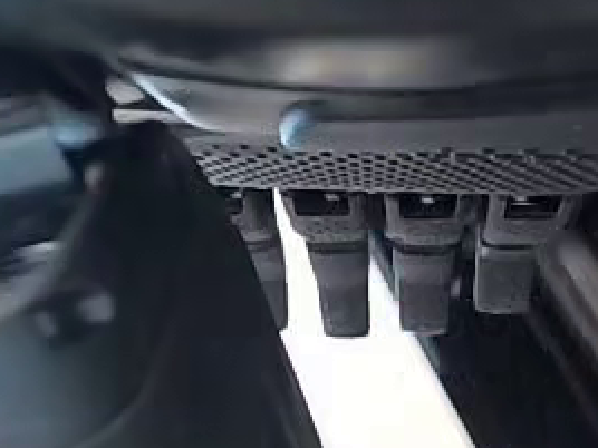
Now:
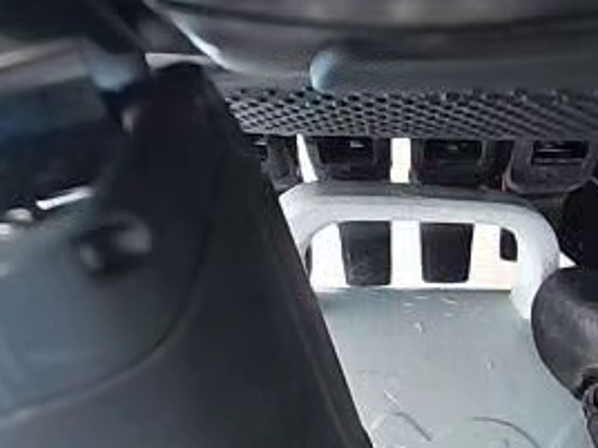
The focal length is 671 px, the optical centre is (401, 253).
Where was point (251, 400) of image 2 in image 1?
on the gripper
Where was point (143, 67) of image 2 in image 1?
on the gripper
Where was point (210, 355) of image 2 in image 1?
on the gripper
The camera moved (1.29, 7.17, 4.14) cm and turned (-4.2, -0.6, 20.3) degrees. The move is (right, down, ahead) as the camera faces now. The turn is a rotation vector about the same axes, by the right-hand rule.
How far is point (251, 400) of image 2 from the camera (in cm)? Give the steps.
Match in image 1: it moves with the camera, so can't triangulate
Depth ≈ 6.2 cm
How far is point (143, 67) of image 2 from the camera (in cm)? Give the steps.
Match in image 1: it moves with the camera, so can't triangulate
Depth ≈ 5.5 cm
